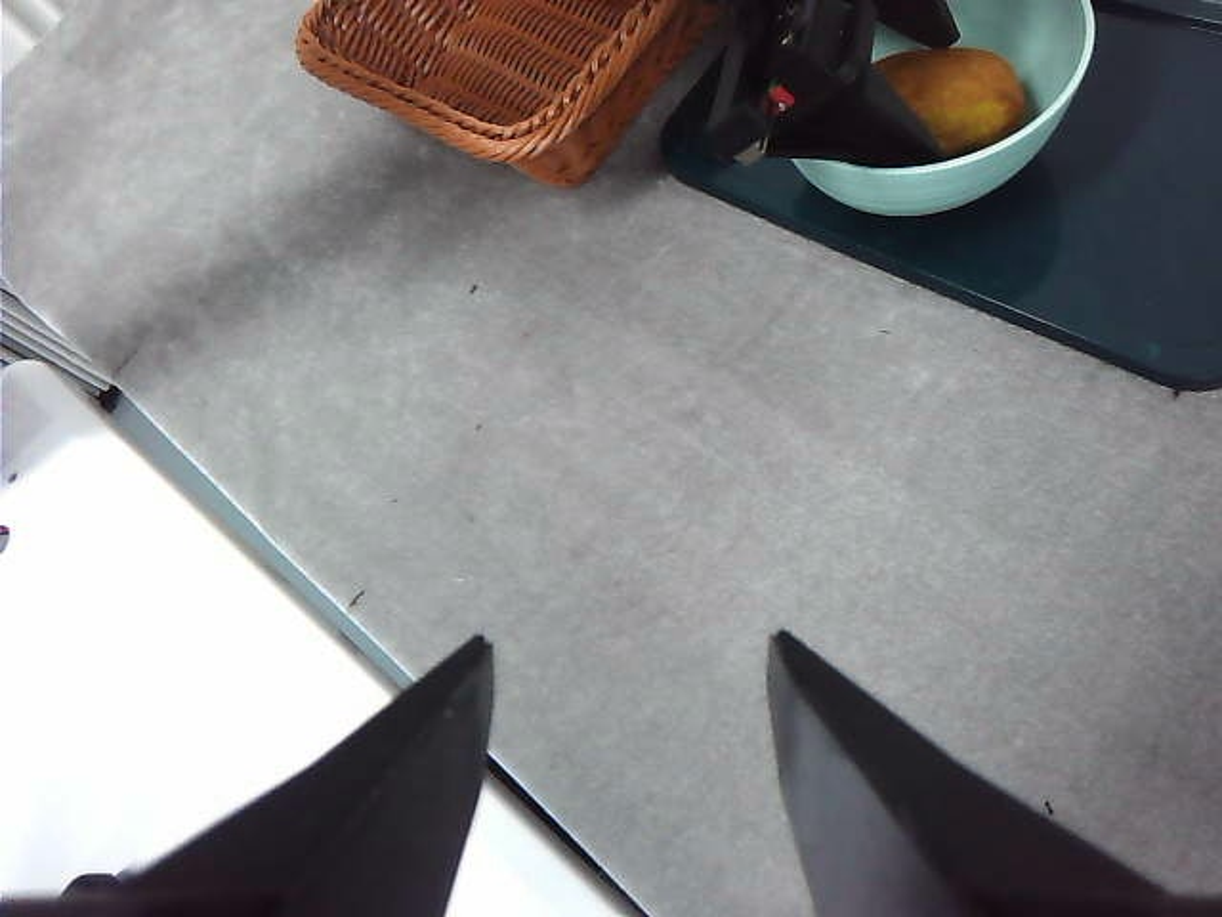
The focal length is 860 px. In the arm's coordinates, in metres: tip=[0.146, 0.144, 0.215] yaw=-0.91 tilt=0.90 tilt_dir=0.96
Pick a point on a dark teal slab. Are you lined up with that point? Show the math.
Dark teal slab: pixel (1093, 253)
Where the gripper would land if lowered vertically: (826, 803)
Error right in the image ≈ 0.120 m
Error up in the image ≈ 0.193 m
Image right, in the arm's axes = (cos(yaw), sin(yaw)) = (cos(-0.91), sin(-0.91)) = (0.614, -0.790)
Image up, in the arm's axes = (-sin(yaw), cos(yaw)) = (0.790, 0.614)
Move = error right · image right + error up · image up = 0.120 · (0.614, -0.790) + 0.193 · (0.790, 0.614) = (0.226, 0.024) m
New position = tip + move = (0.146, 0.144) + (0.226, 0.024) = (0.372, 0.168) m
Distance to move = √(0.226² + 0.024²) = 0.227 m
Lined up (within 0.02 m)? 0.227 ≥ 0.02, so no
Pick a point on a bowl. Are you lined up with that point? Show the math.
Bowl: pixel (1045, 37)
Where the gripper would land if lowered vertically: (826, 803)
Error right in the image ≈ 0.114 m
Error up in the image ≈ 0.265 m
Image right, in the arm's axes = (cos(yaw), sin(yaw)) = (cos(-0.91), sin(-0.91)) = (0.614, -0.790)
Image up, in the arm's axes = (-sin(yaw), cos(yaw)) = (0.790, 0.614)
Move = error right · image right + error up · image up = 0.114 · (0.614, -0.790) + 0.265 · (0.790, 0.614) = (0.279, 0.073) m
New position = tip + move = (0.146, 0.144) + (0.279, 0.073) = (0.425, 0.217) m
Distance to move = √(0.279² + 0.073²) = 0.288 m
Lined up (within 0.02 m)? 0.288 ≥ 0.02, so no
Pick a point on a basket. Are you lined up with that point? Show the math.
Basket: pixel (527, 85)
Where the gripper would land if lowered vertically: (826, 803)
Error right in the image ≈ -0.120 m
Error up in the image ≈ 0.354 m
Image right, in the arm's axes = (cos(yaw), sin(yaw)) = (cos(-0.91), sin(-0.91)) = (0.614, -0.790)
Image up, in the arm's axes = (-sin(yaw), cos(yaw)) = (0.790, 0.614)
Move = error right · image right + error up · image up = -0.120 · (0.614, -0.790) + 0.354 · (0.790, 0.614) = (0.206, 0.312) m
New position = tip + move = (0.146, 0.144) + (0.206, 0.312) = (0.352, 0.456) m
Distance to move = √(0.206² + 0.312²) = 0.374 m
Lined up (within 0.02 m)? 0.374 ≥ 0.02, so no
